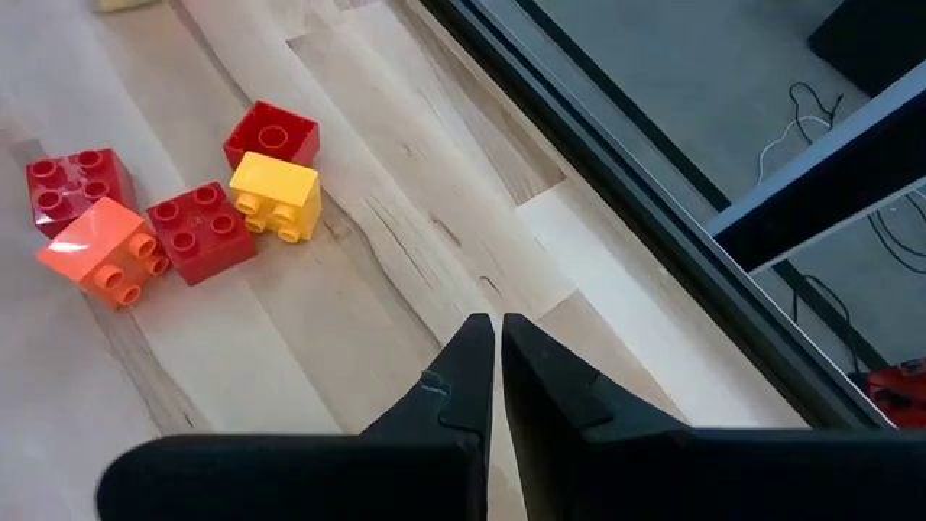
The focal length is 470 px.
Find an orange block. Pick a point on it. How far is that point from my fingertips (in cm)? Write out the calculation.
Where the fingertips would meet: at (506, 338), depth ≈ 10.9 cm
Orange block: at (104, 252), depth ≈ 17.2 cm
Ahead = object depth − fingertip depth = 17.2 − 10.9 = 6.3 cm
Right of the fingertips ≈ -14.2 cm
Down from the fingertips ≈ -2.1 cm
Distance = √(ahead² + right² + down²) = √(6.3² + (-14.2)² + (-2.1)²) = 15.7 cm
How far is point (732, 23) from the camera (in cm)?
192.9
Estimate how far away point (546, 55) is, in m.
1.613
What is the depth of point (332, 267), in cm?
22.1
